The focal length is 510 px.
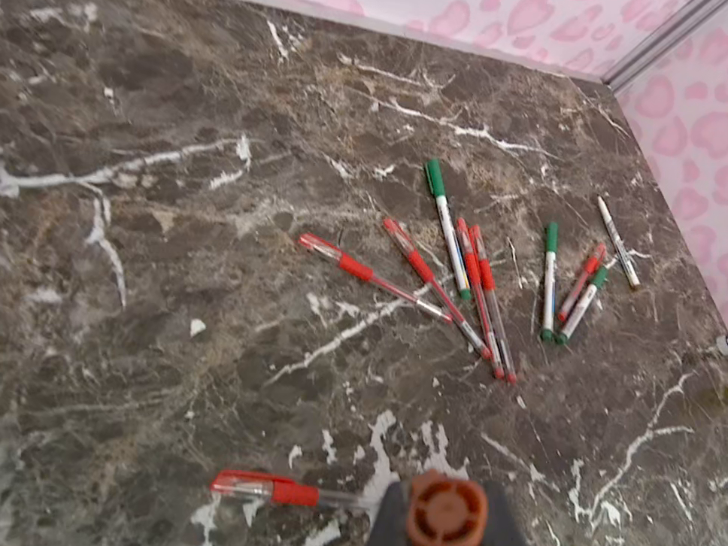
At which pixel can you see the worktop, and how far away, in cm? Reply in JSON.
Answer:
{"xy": [52, 160], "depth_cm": 35.5}

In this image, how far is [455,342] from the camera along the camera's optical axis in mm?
454

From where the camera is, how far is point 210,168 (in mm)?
405

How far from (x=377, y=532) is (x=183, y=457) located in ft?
0.905

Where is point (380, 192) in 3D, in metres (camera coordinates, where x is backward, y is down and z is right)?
(-0.475, -0.072, 0.017)

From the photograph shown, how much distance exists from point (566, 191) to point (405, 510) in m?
0.615

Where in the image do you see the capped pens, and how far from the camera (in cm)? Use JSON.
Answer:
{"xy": [474, 277], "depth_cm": 48.2}

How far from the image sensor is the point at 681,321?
0.648 m

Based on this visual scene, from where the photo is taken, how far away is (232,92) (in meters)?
0.439

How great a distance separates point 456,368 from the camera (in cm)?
44.4

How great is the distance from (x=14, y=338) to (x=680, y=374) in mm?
661

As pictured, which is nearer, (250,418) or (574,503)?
(250,418)

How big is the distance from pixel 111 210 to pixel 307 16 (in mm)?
280

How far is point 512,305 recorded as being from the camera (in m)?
0.506

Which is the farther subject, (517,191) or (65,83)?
(517,191)

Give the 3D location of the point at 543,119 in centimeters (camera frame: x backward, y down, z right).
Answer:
(-66.2, -20.0, 25.1)

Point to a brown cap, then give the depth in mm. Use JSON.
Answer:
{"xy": [446, 524], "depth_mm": 81}

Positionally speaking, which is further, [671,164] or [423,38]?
[671,164]

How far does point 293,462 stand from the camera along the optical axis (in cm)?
35.7

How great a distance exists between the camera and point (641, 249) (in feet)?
2.187
